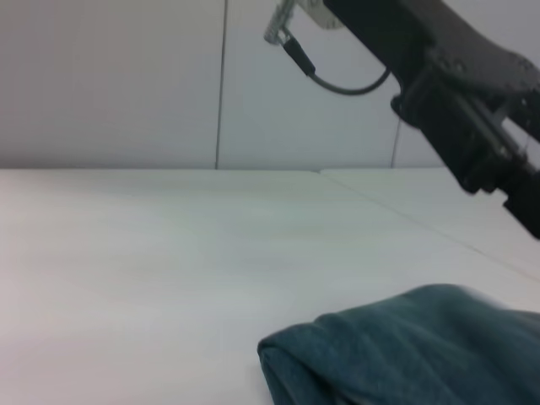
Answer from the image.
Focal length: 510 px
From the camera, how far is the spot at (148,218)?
Looking through the camera, the spot at (148,218) is about 0.625 m away.
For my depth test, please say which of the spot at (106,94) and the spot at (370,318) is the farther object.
When the spot at (106,94) and the spot at (370,318) are compared by camera distance, the farther is the spot at (106,94).
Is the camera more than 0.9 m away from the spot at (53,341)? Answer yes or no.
No
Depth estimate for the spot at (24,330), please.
From where the picture was taken, the spot at (24,330) is about 0.372 m away.
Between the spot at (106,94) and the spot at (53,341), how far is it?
Between the spot at (53,341) and the spot at (106,94), the distance is 0.514 m.
